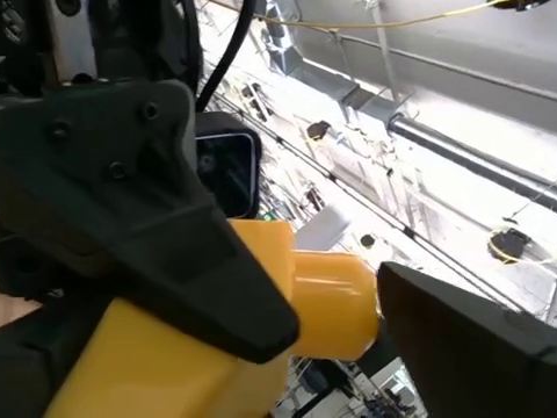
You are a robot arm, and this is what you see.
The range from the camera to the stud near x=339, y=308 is 9.0 cm.
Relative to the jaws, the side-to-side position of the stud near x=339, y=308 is 1.6 cm to the right.
